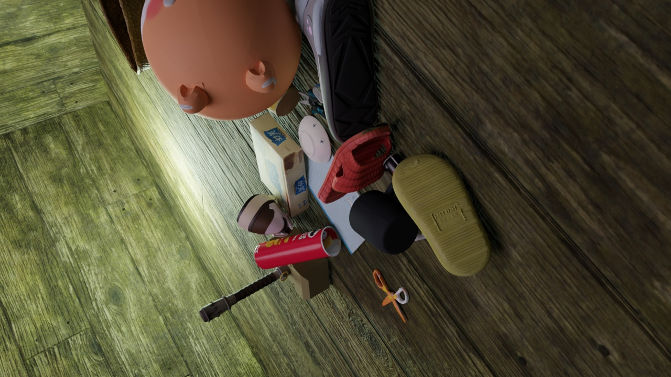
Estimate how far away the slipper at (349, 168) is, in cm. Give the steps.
Opposite edges: (387, 124), (321, 201)
Physical size across the view ≈ 17.2 cm
Apparent size = √((387 - 321)² + (201 - 124)²) = 101 px
Focal length ≈ 480 px
Depth = focal length × physical size / apparent size = 480 × 17.2 / 101 = 81.7 cm
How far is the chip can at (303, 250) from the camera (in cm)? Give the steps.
Opposite edges: (254, 259), (341, 239)
Physical size across the view ≈ 21.1 cm
Apparent size = √((341 - 254)² + (259 - 239)²) = 89 px
Depth = focal length × physical size / apparent size = 480 × 21.1 / 89 = 113.8 cm
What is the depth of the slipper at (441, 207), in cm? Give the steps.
Opposite edges: (408, 157), (483, 269)
Physical size across the view ≈ 19.6 cm
Apparent size = √((483 - 408)² + (269 - 157)²) = 135 px
Depth = focal length × physical size / apparent size = 480 × 19.6 / 135 = 69.7 cm
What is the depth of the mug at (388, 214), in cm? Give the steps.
Opposite edges: (365, 192), (401, 253)
Physical size across the view ≈ 11.9 cm
Apparent size = √((401 - 365)² + (253 - 192)²) = 71 px
Depth = focal length × physical size / apparent size = 480 × 11.9 / 71 = 80.5 cm
